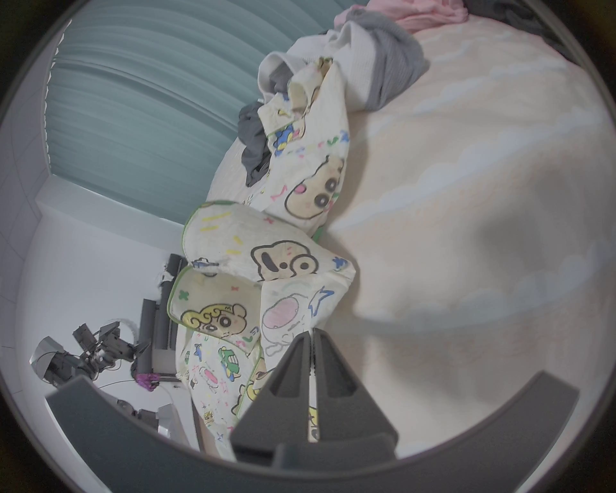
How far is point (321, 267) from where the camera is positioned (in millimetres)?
99

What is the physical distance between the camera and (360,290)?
0.098m

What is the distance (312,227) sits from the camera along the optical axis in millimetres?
124

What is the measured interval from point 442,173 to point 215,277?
167 millimetres

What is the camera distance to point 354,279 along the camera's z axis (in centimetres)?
10.3

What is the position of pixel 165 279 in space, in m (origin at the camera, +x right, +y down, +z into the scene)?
(-1.761, 0.403, 1.647)

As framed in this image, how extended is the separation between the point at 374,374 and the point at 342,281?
5.8 centimetres

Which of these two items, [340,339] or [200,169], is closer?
[340,339]

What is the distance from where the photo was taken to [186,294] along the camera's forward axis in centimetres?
10.5

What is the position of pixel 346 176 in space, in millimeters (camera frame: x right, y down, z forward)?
(33, -60, 134)

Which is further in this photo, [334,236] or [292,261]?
[334,236]

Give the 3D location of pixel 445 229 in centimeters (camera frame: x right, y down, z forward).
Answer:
(7.3, -0.9, 7.2)

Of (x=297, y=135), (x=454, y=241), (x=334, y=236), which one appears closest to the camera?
(x=454, y=241)

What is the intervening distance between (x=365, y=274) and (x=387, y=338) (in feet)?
0.130

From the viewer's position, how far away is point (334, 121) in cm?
11.6

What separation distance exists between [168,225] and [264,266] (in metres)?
2.617

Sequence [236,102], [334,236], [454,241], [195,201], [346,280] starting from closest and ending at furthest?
[454,241] → [346,280] → [334,236] → [236,102] → [195,201]

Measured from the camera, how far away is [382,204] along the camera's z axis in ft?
0.341

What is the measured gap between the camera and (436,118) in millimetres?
83

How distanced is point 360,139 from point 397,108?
0.048 m

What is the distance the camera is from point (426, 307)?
0.069 meters

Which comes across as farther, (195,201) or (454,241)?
(195,201)

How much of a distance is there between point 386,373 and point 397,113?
0.194m
